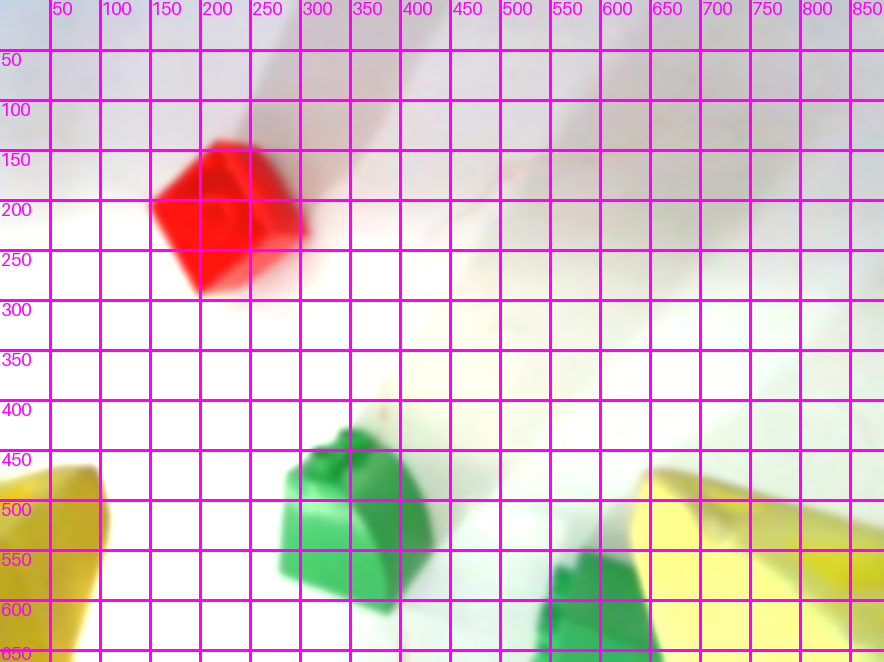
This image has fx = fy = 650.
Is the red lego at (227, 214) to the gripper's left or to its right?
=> left
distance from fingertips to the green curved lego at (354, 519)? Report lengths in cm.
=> approx. 6.9cm
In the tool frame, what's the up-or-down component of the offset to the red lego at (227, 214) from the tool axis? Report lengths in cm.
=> 0.6cm up
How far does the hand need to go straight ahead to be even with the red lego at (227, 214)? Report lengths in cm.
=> approx. 9.4cm
